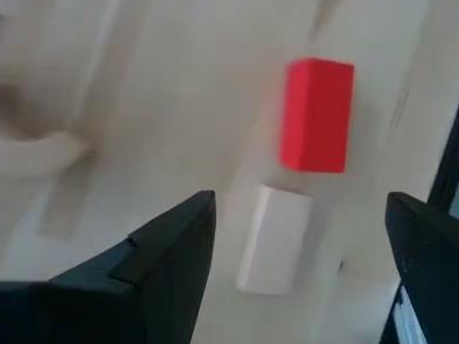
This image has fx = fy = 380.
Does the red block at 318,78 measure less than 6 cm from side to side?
Yes.

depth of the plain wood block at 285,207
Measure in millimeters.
220 mm.

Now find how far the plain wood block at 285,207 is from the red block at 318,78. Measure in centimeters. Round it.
8 cm.

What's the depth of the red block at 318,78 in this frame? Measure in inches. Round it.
8 in.

